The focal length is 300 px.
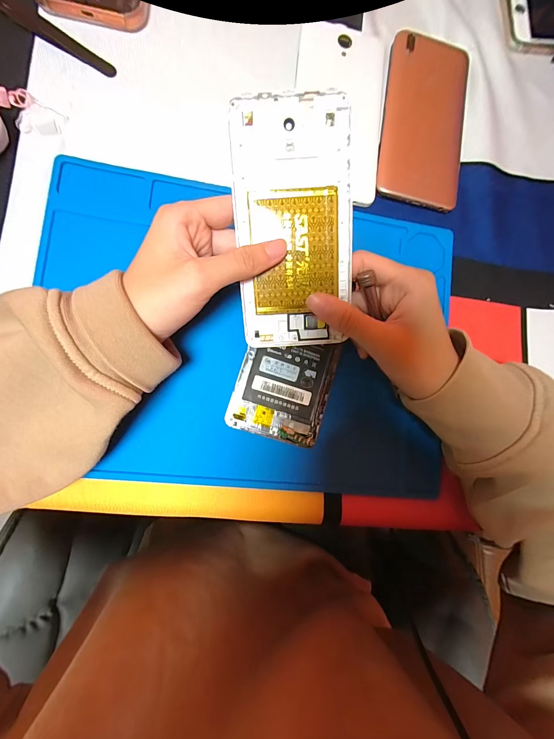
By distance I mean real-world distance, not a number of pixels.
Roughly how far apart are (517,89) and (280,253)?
1.023 ft

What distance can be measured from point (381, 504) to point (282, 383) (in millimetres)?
125

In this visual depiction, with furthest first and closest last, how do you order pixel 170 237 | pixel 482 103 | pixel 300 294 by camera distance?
pixel 482 103, pixel 300 294, pixel 170 237

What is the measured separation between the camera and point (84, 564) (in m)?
0.424

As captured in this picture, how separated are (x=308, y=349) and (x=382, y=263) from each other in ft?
0.263

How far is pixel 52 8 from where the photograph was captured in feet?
0.743

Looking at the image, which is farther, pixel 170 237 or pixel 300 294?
pixel 300 294

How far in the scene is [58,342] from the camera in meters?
0.154

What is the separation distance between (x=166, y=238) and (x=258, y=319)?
73mm

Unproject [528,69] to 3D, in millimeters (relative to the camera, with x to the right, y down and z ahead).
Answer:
(240, -286, 290)

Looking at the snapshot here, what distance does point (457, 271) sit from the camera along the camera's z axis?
0.267m

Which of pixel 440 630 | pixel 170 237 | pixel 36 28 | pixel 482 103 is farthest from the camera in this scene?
pixel 440 630

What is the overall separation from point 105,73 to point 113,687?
407 mm

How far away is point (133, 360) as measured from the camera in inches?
6.67

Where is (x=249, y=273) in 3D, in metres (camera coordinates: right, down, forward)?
(-0.016, -0.057, 0.180)

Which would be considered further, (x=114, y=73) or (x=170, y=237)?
(x=114, y=73)

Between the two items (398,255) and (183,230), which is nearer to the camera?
(183,230)

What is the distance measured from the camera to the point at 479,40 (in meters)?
0.284

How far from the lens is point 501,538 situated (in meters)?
0.239

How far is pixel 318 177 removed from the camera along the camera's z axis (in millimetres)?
184

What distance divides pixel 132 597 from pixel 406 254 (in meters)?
0.339

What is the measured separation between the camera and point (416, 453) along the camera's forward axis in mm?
248

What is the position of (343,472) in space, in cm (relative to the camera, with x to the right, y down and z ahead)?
(5.2, 8.1, 23.9)
